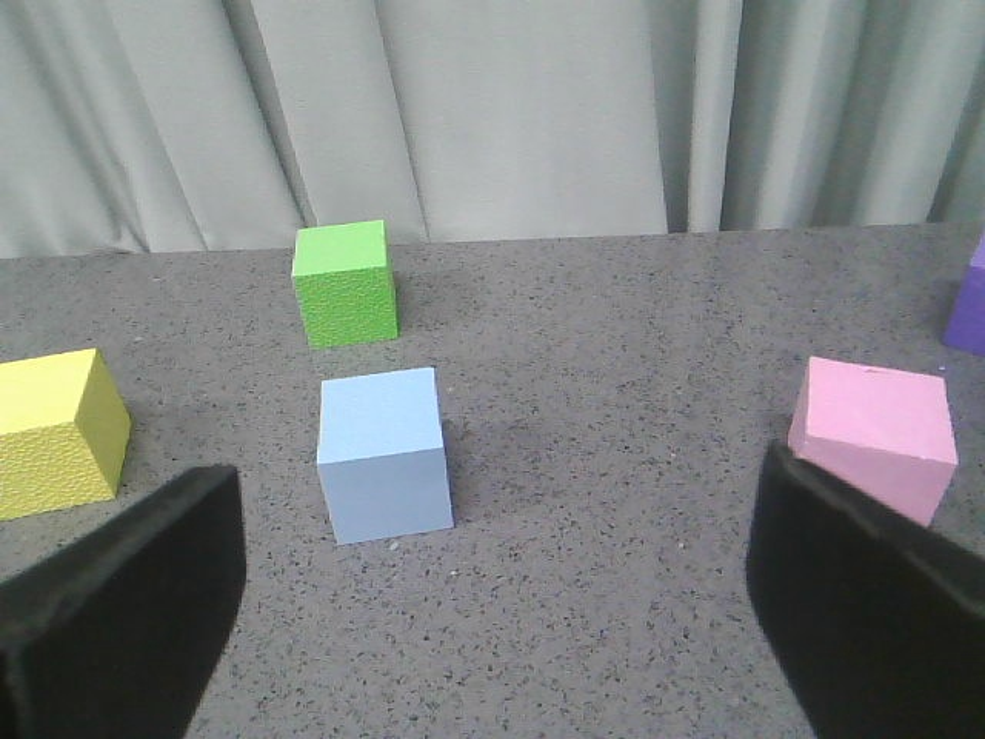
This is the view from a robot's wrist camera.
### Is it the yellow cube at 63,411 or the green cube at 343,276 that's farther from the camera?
the green cube

